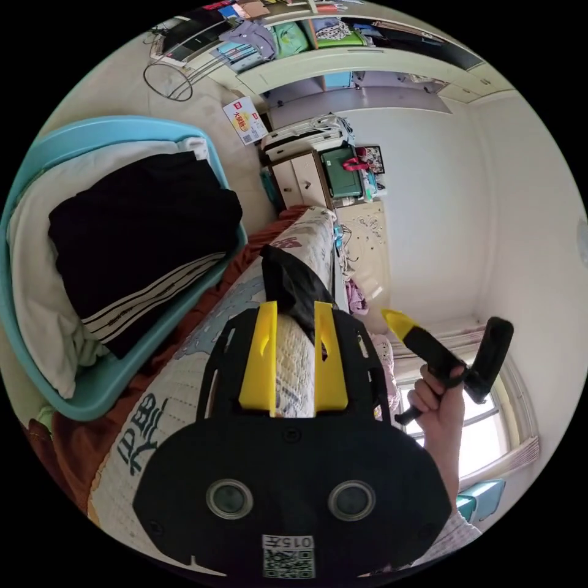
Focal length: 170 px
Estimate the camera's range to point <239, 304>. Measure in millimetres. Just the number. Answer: 231
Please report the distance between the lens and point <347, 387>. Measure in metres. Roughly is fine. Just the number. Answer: 0.07
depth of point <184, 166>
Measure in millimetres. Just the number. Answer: 263
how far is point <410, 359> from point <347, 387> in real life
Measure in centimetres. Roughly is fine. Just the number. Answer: 280
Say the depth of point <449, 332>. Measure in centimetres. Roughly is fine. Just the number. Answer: 217
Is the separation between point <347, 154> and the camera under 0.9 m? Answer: Nope.
